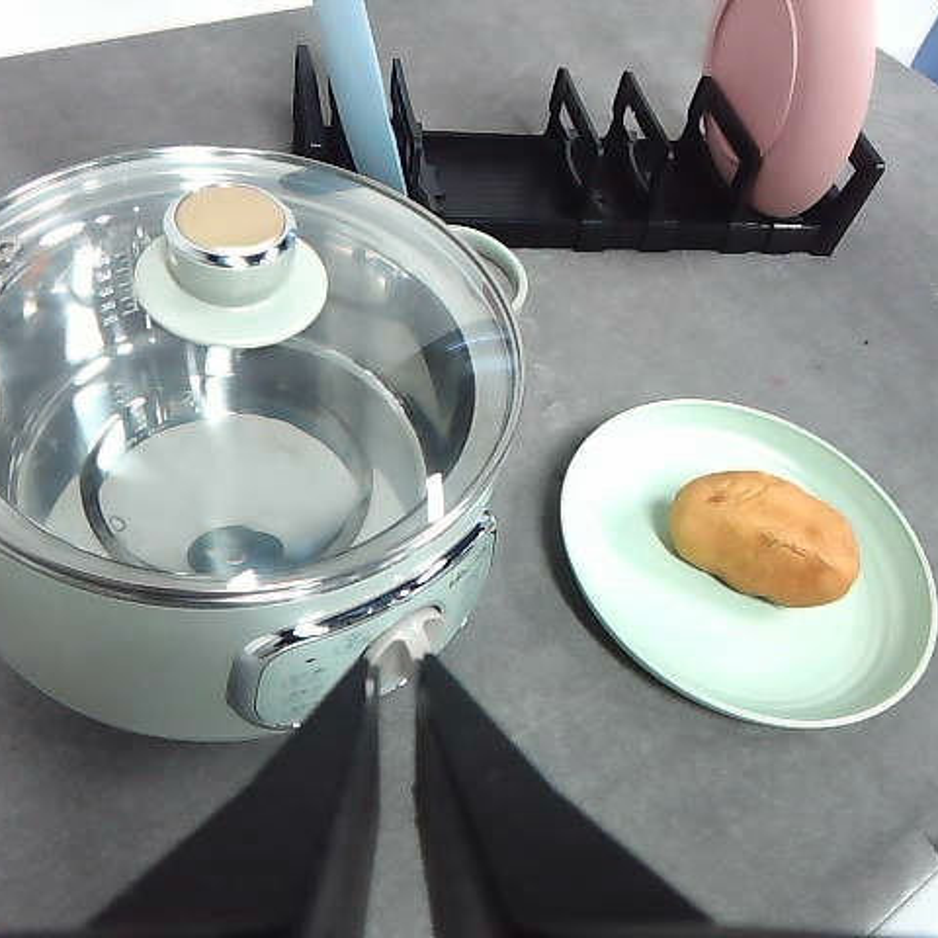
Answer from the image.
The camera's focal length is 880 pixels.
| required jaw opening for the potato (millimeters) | 62 |
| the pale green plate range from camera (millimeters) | 459 |
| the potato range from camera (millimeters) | 448 |
